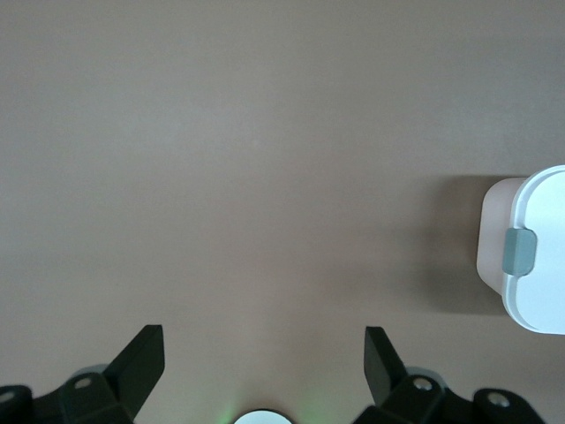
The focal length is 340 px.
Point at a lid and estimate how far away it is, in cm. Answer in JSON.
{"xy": [534, 247], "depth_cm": 45.8}
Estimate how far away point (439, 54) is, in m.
0.579
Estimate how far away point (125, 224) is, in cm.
64.0
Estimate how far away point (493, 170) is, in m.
0.599
